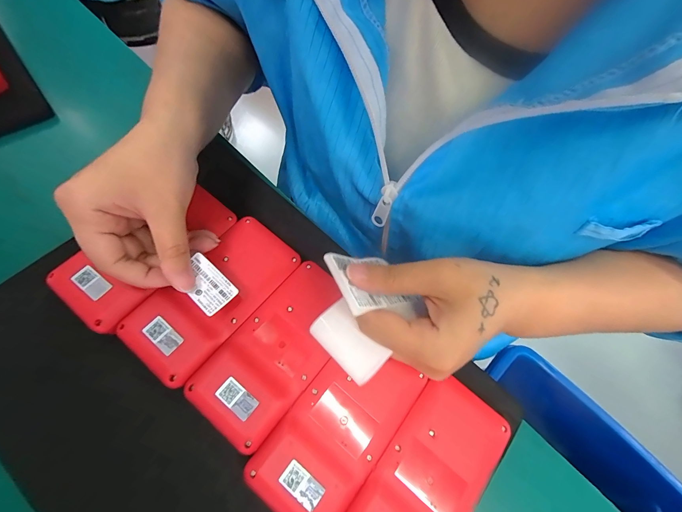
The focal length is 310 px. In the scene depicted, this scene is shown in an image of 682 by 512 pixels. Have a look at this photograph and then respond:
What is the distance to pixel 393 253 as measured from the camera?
0.23 meters

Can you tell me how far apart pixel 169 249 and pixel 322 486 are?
0.17 m

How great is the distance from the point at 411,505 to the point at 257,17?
13.36 inches

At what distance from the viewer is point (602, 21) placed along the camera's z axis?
12.8 centimetres

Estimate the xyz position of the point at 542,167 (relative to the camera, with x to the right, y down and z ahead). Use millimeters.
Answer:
(101, -44, 154)

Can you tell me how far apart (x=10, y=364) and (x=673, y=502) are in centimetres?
73.1

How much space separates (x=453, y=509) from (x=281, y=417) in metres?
0.12

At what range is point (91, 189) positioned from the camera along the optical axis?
17.0cm

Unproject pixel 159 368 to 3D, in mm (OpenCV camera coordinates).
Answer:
(-115, 71, 194)

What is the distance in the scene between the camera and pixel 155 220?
7.22 inches

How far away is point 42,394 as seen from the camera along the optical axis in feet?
0.75

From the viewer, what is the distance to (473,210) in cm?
17.7

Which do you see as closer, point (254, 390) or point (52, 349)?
point (254, 390)

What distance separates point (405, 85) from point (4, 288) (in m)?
0.31

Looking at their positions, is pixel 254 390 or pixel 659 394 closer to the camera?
pixel 254 390

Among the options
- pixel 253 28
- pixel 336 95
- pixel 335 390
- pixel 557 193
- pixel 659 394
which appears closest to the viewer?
pixel 557 193

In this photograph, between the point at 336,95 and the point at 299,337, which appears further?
the point at 299,337

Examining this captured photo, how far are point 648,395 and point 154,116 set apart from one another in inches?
65.01

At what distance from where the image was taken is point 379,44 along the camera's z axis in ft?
0.58

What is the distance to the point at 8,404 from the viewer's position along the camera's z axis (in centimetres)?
21.4

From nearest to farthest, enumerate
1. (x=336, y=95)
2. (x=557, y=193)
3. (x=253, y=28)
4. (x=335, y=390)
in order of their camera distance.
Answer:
1. (x=557, y=193)
2. (x=336, y=95)
3. (x=335, y=390)
4. (x=253, y=28)

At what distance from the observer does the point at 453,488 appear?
7.42 inches

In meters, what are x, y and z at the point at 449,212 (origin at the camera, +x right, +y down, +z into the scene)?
(0.065, -0.026, 0.184)
